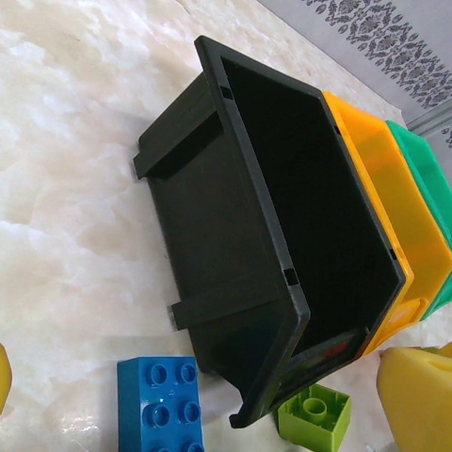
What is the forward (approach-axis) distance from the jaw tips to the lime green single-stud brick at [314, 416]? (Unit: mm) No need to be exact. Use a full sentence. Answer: The lime green single-stud brick at [314, 416] lies ahead of the gripper tips, along the gripper axis, by 69 mm.
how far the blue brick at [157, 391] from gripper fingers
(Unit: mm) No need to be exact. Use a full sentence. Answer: The blue brick at [157, 391] is located 74 mm from the end effector's fingertips.
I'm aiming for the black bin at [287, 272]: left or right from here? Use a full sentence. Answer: In this image, the black bin sits on the gripper's right.
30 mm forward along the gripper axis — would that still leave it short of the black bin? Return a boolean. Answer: True
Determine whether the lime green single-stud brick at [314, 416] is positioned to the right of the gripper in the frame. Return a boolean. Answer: True
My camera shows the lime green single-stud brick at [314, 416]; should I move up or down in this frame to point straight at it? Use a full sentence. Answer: To be aimed dead at the lime green single-stud brick at [314, 416], I should move in my camera view down.
